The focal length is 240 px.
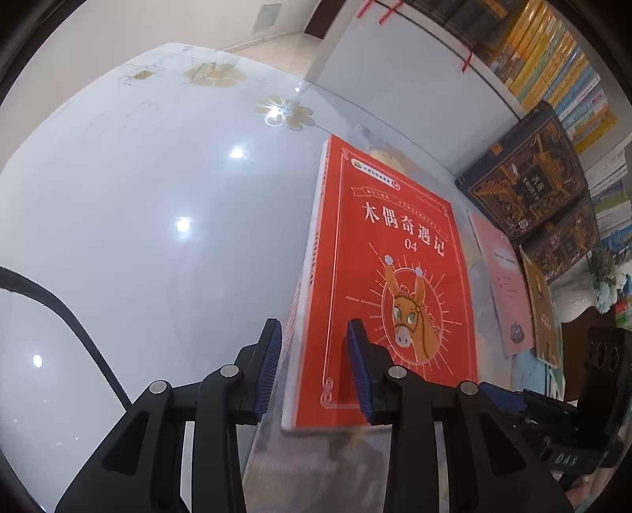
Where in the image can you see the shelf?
(553, 59)

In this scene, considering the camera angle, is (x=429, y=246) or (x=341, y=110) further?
(x=341, y=110)

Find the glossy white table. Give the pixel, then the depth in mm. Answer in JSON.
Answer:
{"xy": [138, 217], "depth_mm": 129}

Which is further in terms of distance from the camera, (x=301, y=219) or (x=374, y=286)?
(x=301, y=219)

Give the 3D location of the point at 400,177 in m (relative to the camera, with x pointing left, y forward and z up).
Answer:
(-0.086, 0.218, 0.085)

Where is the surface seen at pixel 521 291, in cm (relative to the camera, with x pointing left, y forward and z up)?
(-35.4, 29.7, -4.6)

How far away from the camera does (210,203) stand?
0.155 m

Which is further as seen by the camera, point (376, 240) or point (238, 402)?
point (376, 240)

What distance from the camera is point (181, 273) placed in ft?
0.424

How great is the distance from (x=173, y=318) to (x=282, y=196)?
0.117 m

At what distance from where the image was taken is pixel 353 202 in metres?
0.174

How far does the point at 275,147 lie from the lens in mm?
202

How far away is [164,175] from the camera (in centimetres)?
14.8

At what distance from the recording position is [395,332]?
14.6cm

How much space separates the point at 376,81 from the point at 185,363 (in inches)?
15.21

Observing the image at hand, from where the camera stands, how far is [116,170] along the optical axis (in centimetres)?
13.2

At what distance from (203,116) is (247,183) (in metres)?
0.100

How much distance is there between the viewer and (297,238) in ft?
0.555

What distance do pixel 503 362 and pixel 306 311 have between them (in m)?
0.274
